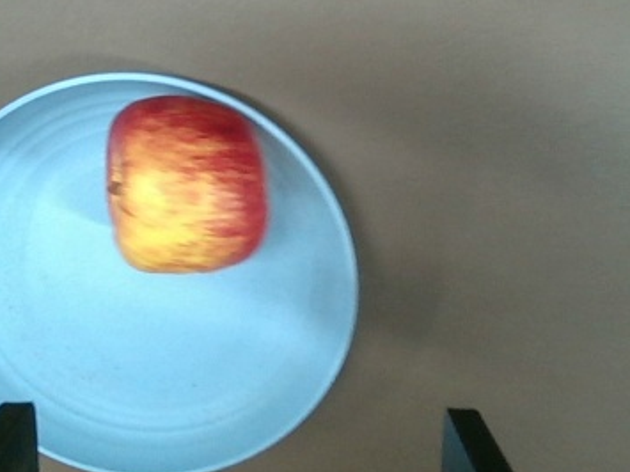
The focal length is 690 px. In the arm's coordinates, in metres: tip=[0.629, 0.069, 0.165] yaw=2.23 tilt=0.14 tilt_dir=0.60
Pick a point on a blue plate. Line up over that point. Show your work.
Blue plate: at (48, 341)
Going straight down, the gripper lands at: (265, 239)
Gap right in the picture: about -0.109 m
Gap up in the picture: about -0.052 m
Picture right, in the arm's axes = (cos(yaw), sin(yaw)) = (cos(2.23), sin(2.23)) = (-0.612, 0.790)
Picture up, in the arm's axes = (-sin(yaw), cos(yaw)) = (-0.790, -0.612)
Move = gap right * picture right + gap up * picture up = -0.109 * (-0.612, 0.790) + (-0.052) * (-0.790, -0.612) = (0.108, -0.054) m
New position = tip + move = (0.629, 0.069) + (0.108, -0.054) = (0.737, 0.015) m
Length of the move = sqrt(0.108^2 + (-0.054)^2) = 0.121 m
Lined up before moving (within 0.02 m)? 0.121 >= 0.02, so no
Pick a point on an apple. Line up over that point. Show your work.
Apple: at (183, 185)
Going straight down, the gripper lands at: (265, 239)
Gap right in the picture: about -0.027 m
Gap up in the picture: about 0.041 m
Picture right, in the arm's axes = (cos(yaw), sin(yaw)) = (cos(2.23), sin(2.23)) = (-0.612, 0.790)
Picture up, in the arm's axes = (-sin(yaw), cos(yaw)) = (-0.790, -0.612)
Move = gap right * picture right + gap up * picture up = -0.027 * (-0.612, 0.790) + 0.041 * (-0.790, -0.612) = (-0.016, -0.046) m
New position = tip + move = (0.629, 0.069) + (-0.016, -0.046) = (0.613, 0.023) m
Length of the move = sqrt((-0.016)^2 + (-0.046)^2) = 0.049 m
Lined up before moving (within 0.02 m)? 0.049 >= 0.02, so no
